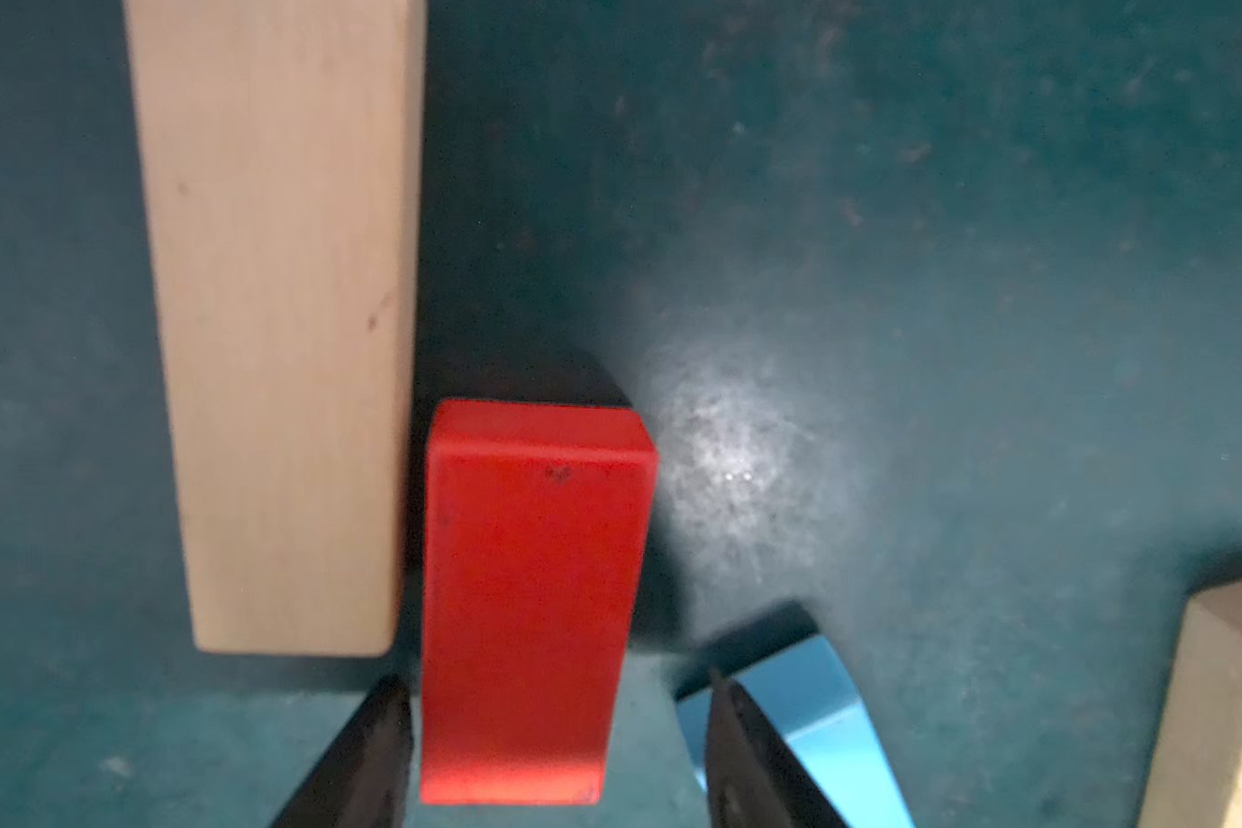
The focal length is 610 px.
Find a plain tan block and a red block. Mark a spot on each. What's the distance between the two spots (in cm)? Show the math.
Plain tan block: pixel (274, 37), depth ~ 5.4 cm
Red block: pixel (539, 476), depth ~ 6.7 cm
Offset in the image plane ~ 4.5 cm
Depth offset = 6.7 - 5.4 = 1.3 cm
Distance = sqrt(offset in the image plane**2 + depth offset**2) = sqrt(4.5**2 + 1.3**2) = 4.7 cm
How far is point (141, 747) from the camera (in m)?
0.097
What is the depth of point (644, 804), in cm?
11.0
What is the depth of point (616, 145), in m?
0.072
